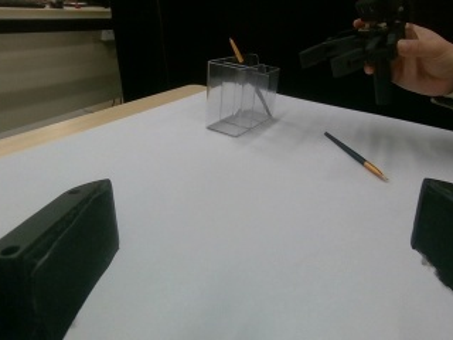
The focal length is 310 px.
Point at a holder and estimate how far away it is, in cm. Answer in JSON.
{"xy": [242, 95], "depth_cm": 43.4}
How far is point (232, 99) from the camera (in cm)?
44.0
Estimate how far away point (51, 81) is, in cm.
148.3
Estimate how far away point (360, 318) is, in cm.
20.8
